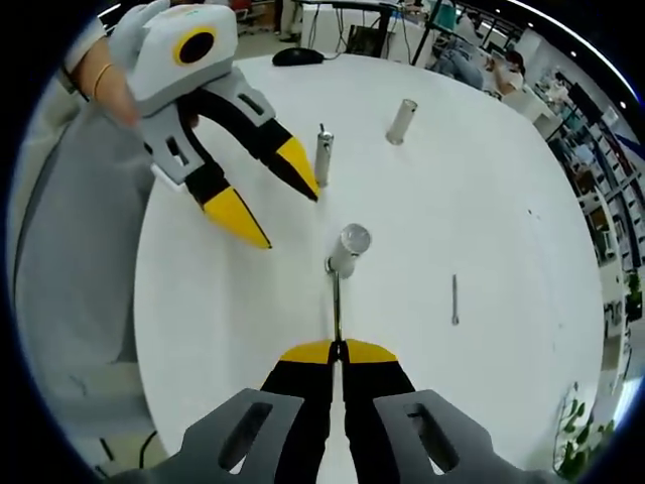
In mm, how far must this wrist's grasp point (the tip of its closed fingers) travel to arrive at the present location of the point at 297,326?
51

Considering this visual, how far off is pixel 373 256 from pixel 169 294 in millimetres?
198

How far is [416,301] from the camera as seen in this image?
0.599ft

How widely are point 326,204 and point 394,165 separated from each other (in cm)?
10.3

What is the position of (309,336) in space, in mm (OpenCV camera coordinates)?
(-18, 73, 163)

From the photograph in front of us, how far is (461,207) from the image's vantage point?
23.0 centimetres

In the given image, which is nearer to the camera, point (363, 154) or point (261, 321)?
point (261, 321)

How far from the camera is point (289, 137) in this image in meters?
0.134

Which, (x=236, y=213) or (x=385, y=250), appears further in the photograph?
(x=385, y=250)

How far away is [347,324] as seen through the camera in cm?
16.9

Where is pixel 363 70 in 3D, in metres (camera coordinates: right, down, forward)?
(0.066, -0.379, 0.340)

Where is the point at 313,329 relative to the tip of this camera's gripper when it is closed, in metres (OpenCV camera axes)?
(-0.019, 0.006, 0.040)

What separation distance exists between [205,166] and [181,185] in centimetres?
1.8

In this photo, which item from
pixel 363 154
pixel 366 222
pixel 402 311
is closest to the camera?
pixel 402 311

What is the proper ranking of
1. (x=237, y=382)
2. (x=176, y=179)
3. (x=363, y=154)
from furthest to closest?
(x=363, y=154)
(x=237, y=382)
(x=176, y=179)

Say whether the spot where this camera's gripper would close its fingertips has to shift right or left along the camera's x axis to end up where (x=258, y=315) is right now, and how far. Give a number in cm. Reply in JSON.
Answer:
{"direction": "left", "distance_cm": 6.5}

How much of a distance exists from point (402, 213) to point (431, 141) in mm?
153

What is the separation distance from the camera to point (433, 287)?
189mm

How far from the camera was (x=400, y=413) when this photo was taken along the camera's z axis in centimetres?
4.5

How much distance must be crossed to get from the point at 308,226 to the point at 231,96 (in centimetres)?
13.2

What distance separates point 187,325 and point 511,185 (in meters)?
0.500

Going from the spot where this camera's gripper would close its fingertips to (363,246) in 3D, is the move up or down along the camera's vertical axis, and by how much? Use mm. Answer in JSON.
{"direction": "up", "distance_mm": 62}

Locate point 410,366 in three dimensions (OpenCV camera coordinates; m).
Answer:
(0.070, 0.107, 0.161)

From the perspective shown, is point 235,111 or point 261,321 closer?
point 235,111

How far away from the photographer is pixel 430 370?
161 millimetres

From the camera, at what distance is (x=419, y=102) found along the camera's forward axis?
1.027 feet

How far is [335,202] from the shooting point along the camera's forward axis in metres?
0.209
